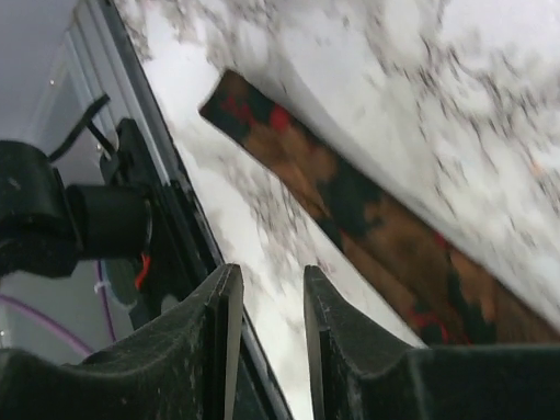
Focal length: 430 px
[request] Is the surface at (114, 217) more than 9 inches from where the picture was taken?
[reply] Yep.
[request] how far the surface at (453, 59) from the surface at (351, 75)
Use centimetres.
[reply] 5.7 centimetres.
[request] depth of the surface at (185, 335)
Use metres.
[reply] 0.085 metres.
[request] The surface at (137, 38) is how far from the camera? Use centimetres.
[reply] 40.2 centimetres.
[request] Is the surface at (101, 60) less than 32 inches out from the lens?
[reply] Yep.
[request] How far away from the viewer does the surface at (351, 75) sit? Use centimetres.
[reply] 23.6 centimetres.
